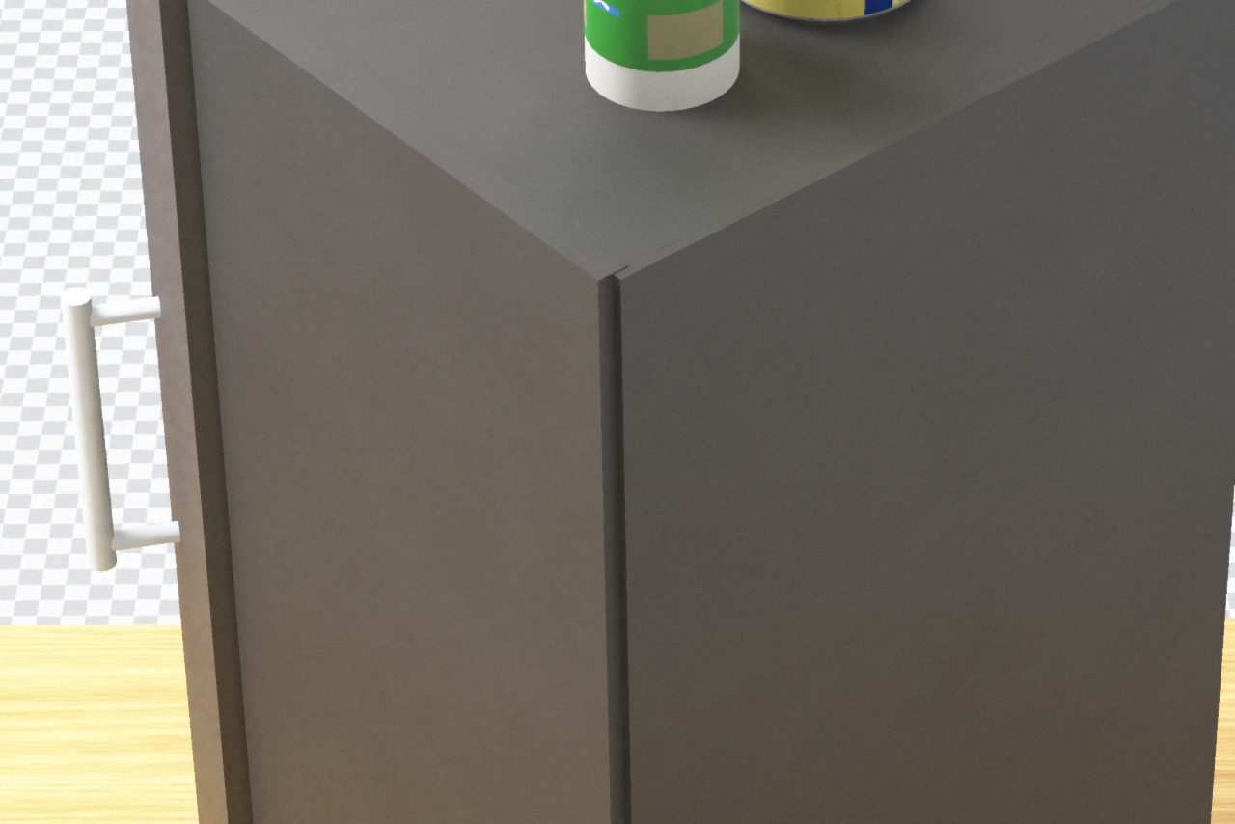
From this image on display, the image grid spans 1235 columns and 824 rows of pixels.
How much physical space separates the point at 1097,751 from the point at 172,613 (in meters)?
1.594

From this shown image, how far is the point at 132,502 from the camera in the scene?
3517 millimetres

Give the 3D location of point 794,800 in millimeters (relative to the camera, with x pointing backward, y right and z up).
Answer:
(-1791, 60, -131)

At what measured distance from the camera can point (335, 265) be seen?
1.728 meters

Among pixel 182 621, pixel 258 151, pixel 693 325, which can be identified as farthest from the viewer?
pixel 182 621

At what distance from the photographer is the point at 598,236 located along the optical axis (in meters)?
1.618

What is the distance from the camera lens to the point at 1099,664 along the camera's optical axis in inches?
73.74

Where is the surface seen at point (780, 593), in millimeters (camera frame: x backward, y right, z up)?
(-1730, 53, -59)

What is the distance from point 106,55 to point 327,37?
2.249m

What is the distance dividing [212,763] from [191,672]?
0.061 m

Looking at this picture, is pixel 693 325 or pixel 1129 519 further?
pixel 1129 519

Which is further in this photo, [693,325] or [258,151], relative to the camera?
[258,151]

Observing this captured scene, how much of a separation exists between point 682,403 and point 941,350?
0.114 meters

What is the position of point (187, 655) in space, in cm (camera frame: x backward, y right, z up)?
(-206.2, -16.7, -9.5)

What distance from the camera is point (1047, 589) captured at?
1.829 metres

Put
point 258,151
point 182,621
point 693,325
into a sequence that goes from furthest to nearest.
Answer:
point 182,621
point 258,151
point 693,325

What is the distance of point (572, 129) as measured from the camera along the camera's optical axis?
65.46 inches

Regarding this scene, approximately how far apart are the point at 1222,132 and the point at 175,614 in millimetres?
1744

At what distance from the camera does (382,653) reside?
1.817m

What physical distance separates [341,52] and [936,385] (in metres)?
0.223

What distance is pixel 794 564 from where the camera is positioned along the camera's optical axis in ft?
5.666

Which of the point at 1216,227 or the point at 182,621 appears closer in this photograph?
the point at 1216,227

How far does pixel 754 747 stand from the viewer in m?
1.761
